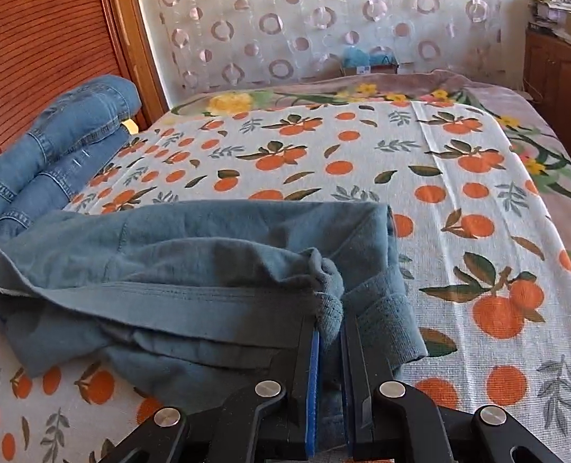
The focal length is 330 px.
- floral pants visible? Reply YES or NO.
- NO
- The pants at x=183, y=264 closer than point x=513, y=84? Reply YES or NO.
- YES
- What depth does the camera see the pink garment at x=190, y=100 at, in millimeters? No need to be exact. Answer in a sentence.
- I'd need a view that shows the pink garment, and this one doesn't.
